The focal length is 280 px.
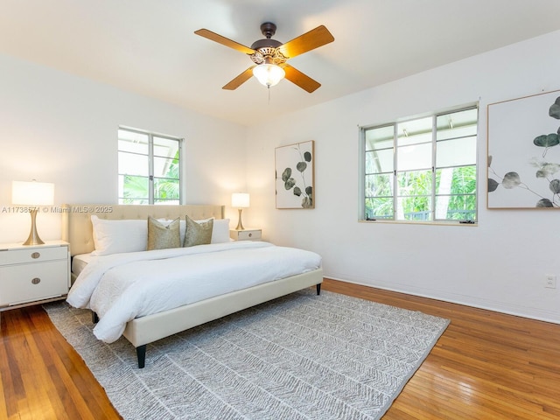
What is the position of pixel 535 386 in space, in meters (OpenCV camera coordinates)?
(1.54, 1.06, 1.69)

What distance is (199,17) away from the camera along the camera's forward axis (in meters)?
2.34

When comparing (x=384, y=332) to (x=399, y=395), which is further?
(x=384, y=332)

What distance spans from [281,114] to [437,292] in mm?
3500

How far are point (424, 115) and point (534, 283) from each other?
2.11 m

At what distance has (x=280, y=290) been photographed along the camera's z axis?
2.88 metres

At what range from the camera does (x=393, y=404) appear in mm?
1555

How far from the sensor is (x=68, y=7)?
7.29 ft

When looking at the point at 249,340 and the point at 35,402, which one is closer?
the point at 35,402

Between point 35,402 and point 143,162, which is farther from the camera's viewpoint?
point 143,162

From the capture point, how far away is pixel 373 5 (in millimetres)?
2213

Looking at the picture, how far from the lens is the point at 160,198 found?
4289 mm

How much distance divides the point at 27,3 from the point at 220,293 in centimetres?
273

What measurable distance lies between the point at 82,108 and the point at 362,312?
13.2 ft

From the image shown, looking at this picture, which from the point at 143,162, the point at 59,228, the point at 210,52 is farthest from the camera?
the point at 143,162

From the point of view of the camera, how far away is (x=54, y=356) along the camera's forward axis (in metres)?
2.02

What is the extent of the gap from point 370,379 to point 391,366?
0.23 meters

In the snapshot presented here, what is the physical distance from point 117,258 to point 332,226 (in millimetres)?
2814

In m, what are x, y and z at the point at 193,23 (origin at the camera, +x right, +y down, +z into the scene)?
(-0.74, -1.60, 2.42)

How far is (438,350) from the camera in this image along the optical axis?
2115 millimetres

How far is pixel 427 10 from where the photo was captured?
2.28m

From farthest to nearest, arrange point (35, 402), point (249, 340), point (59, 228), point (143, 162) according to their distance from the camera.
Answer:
1. point (143, 162)
2. point (59, 228)
3. point (249, 340)
4. point (35, 402)

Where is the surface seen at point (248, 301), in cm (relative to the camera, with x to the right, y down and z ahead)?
(-29, 83, 257)
